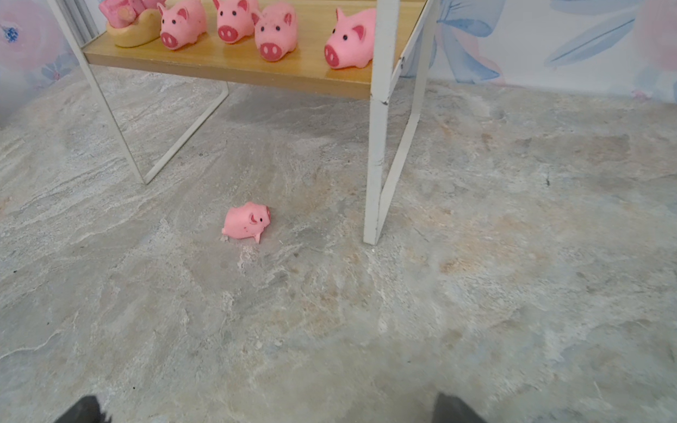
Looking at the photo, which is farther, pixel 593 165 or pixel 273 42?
pixel 593 165

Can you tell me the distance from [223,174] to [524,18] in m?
0.41

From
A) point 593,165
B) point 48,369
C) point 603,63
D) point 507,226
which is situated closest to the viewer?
point 48,369

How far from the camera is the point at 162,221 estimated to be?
38.2 cm

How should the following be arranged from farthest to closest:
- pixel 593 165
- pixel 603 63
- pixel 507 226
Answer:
pixel 603 63 > pixel 593 165 > pixel 507 226

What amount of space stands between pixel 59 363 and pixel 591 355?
419mm

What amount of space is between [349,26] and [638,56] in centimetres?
42.7

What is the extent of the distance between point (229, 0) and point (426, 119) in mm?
286

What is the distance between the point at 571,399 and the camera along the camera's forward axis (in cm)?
27.9

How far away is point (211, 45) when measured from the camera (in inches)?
11.44

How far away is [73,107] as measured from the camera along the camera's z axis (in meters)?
0.54

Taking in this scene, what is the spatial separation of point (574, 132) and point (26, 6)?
0.89 metres

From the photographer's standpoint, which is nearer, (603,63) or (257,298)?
(257,298)

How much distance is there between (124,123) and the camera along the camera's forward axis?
507mm

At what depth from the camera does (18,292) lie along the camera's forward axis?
0.32 m

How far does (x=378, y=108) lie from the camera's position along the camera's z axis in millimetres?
243

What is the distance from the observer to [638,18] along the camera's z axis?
470 mm

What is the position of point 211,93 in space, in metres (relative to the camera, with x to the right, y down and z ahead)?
(-0.204, -0.174, 0.549)

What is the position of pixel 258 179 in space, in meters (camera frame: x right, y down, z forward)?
(-0.099, -0.036, 0.423)

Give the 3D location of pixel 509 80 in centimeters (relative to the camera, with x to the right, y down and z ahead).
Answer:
(22.5, -16.7, 54.6)

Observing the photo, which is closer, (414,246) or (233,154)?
(414,246)

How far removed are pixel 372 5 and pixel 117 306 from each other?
0.34 meters

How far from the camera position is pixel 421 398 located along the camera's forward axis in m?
0.28
